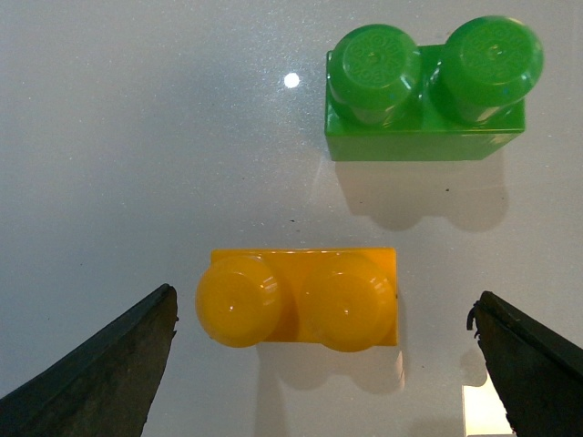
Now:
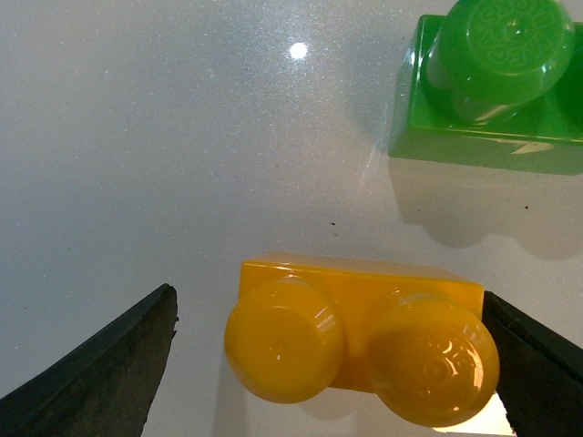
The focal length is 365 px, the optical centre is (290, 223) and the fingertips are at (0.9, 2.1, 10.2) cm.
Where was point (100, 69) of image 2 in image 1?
[98, 117]
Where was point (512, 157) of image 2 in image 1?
[419, 150]
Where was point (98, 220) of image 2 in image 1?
[105, 239]
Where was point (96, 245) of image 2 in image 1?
[104, 260]
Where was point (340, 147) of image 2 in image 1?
[295, 159]
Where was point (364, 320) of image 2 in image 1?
[304, 283]
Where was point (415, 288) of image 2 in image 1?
[344, 256]
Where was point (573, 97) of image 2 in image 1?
[441, 98]
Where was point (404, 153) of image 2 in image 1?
[341, 157]
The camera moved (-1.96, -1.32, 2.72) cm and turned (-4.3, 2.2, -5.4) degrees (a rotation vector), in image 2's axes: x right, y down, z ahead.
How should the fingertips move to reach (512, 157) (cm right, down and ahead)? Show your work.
Same point in image 1: (419, 150)
Lens distortion: small
Corrected for the turn = (419, 150) rotated by (4.3, -2.2, 5.4) degrees = (413, 134)
Parallax in x = 413 - 512 = -99 px
Pixels from centre = 413 - 290 = 123 px
Depth = (focal length * move right - pixels from centre * move ahead) / parallax = (365 * (-1.96) - 123 * 2.72) / (-99) = (-715.4 - 334.56) / (-99) = -1049.96 / (-99) = 10.6 cm
Right of the camera = (x - centre x) * depth / focal length = (512 - 290) * 10.6 / 365 = 6.4 cm
Down from the camera = (y - centre y) * depth / focal length = (157 - 223) * 10.6 / 365 = -1.9 cm
From the fingertips = (right, down, depth) - fingertips = (6.4, -1.9, 10.6) - (0.9, 2.1, 10.2) = (5.5, -4.0, 0.4) cm
Between the fingers? no
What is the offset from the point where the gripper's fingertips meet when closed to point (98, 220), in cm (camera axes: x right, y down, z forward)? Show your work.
Same point in image 1: (105, 239)
Lens distortion: small
Corrected for the turn = (105, 239) rotated by (4.3, -2.2, 5.4) degrees = (87, 193)
Parallax in y = 193 - 220 = -27 px
Pixels from centre = 193 - 223 = -30 px
Depth = (focal length * move down - pixels from centre * move ahead) / parallax = (365 * (-1.32) - (-30) * 2.72) / (-27) = (-481.8 - (-81.6)) / (-27) = -400.2 / (-27) = 14.8 cm
Right of the camera = (x - centre x) * depth / focal length = (98 - 290) * 14.8 / 365 = -7.8 cm
Down from the camera = (y - centre y) * depth / focal length = (220 - 223) * 14.8 / 365 = -0.1 cm
From the fingertips = (right, down, depth) - fingertips = (-7.8, -0.1, 14.8) - (0.9, 2.1, 10.2) = (-8.7, -2.2, 4.6) cm
Between the fingers? no
